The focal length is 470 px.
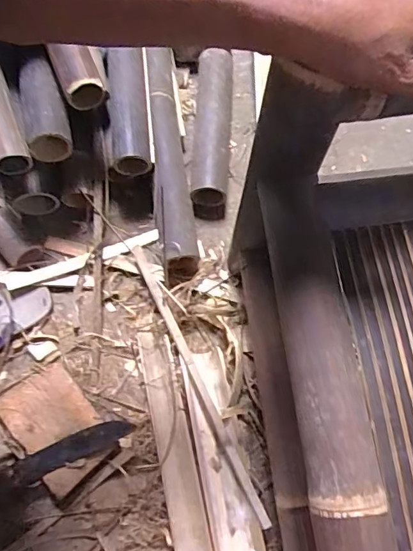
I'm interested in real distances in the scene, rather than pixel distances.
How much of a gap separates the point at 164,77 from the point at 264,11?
0.609m

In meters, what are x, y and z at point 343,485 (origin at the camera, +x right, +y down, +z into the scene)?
(0.119, 0.182, 0.400)

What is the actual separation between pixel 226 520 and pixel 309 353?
0.364 m

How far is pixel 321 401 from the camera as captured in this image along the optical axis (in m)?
0.424

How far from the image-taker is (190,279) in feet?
2.586

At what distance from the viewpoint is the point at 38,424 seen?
68.7 cm

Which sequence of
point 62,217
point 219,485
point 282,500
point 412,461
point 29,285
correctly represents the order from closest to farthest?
point 412,461 → point 282,500 → point 219,485 → point 29,285 → point 62,217

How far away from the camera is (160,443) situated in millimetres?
702

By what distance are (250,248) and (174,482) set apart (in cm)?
35.5

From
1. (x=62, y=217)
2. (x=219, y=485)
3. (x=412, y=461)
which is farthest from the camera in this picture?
(x=62, y=217)

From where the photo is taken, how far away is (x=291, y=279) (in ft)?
1.549

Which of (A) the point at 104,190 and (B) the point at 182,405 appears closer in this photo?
(B) the point at 182,405

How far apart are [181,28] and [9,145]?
0.403 m

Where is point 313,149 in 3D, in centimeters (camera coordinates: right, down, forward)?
(10.4, -12.2, 45.2)

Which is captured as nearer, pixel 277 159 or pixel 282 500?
pixel 277 159

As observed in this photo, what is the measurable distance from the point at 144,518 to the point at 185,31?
0.643 m

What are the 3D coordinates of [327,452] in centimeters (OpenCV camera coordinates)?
(10.8, 15.8, 41.3)

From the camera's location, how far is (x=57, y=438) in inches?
26.94

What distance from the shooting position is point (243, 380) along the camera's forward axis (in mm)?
752

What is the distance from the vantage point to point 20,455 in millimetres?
692

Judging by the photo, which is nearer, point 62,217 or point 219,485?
point 219,485

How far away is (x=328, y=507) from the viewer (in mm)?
400

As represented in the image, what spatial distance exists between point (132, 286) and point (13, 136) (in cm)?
29.1
